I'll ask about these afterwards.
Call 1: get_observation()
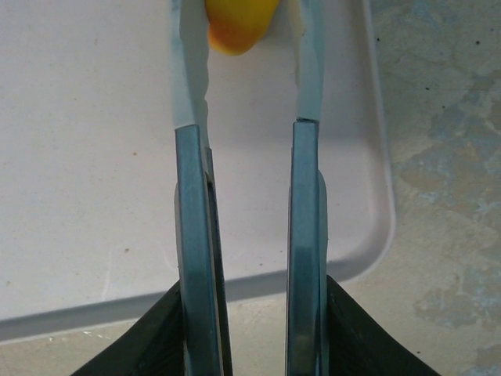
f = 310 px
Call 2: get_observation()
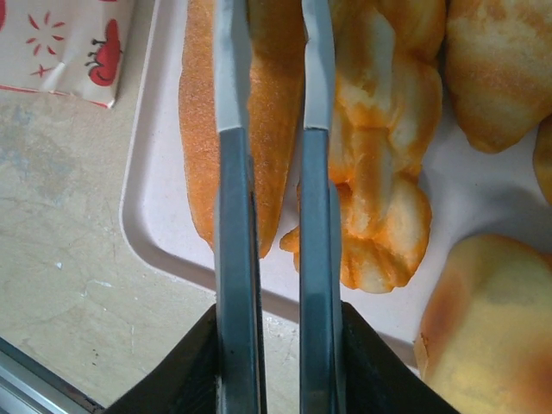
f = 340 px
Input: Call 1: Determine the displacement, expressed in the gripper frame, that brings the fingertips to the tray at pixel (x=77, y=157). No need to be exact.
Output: Left by 10 centimeters; up by 1 centimeter; forward by 8 centimeters.
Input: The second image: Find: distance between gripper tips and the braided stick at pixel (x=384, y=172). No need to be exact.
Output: 10 centimeters.
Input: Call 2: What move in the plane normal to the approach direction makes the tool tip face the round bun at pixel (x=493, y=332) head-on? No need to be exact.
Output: Right by 9 centimeters; down by 3 centimeters.
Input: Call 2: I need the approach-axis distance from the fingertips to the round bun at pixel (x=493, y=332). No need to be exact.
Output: 3 centimeters.
